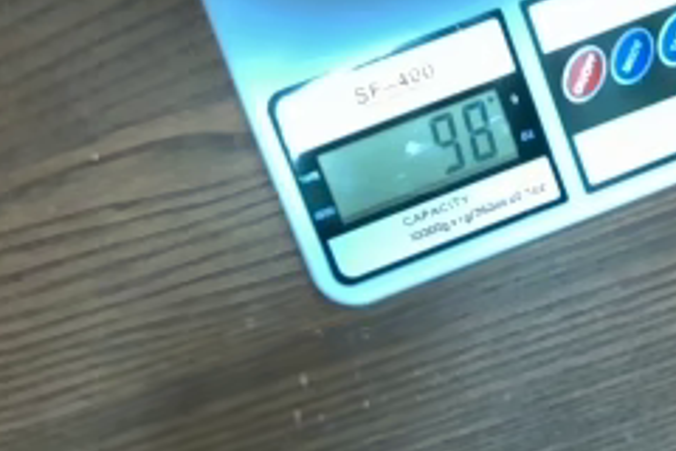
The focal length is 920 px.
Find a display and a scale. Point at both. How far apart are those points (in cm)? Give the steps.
Display: pixel (407, 162), depth ≈ 25.2 cm
Scale: pixel (494, 91), depth ≈ 25.1 cm
Offset across the image ≈ 3.1 cm
Depth offset = 25.2 - 25.1 = 0.1 cm
Distance = sqrt(offset across the image^2 + depth offset^2) = sqrt(3.1^2 + 0.1^2) = 3.1 cm
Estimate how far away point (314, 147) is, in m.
0.246
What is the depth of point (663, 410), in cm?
27.5
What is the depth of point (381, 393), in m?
0.270
